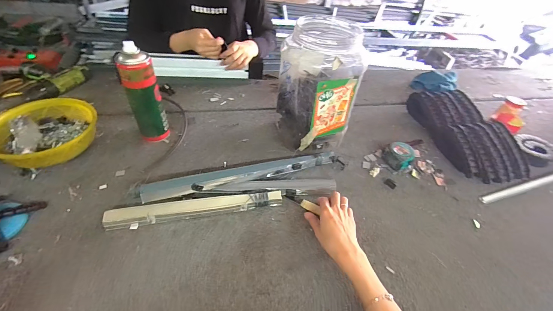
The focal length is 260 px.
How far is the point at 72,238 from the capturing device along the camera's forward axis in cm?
45.1

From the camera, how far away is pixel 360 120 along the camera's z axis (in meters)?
0.753

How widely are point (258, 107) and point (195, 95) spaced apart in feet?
0.664

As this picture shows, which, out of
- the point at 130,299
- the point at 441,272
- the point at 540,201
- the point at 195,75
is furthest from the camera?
the point at 195,75

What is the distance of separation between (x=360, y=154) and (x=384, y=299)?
1.192ft

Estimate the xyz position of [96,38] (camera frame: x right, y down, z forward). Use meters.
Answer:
(-1.021, -0.664, 1.492)

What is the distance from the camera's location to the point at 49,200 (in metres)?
0.497

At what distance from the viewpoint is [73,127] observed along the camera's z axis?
612 mm

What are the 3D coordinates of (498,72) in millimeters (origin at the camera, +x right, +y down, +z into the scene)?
(847, -315, 973)

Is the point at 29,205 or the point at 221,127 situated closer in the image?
the point at 29,205

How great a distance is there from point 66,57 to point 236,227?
5.419ft

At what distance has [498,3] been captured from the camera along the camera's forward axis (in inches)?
58.55

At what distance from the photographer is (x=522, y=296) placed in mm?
428

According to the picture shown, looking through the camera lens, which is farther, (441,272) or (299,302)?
(441,272)

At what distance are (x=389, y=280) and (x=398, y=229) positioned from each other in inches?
4.09

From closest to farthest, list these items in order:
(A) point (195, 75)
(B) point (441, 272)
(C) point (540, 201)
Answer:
1. (B) point (441, 272)
2. (C) point (540, 201)
3. (A) point (195, 75)

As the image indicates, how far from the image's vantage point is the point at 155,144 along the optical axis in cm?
62.5

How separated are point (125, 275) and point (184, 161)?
252 millimetres

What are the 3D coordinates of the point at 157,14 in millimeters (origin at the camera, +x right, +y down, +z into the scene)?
(-386, -461, 853)

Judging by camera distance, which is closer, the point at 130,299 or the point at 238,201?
the point at 130,299

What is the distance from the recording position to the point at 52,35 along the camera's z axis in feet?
4.872

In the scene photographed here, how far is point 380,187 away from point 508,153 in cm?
33.2

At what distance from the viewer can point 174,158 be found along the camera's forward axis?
1.962 feet
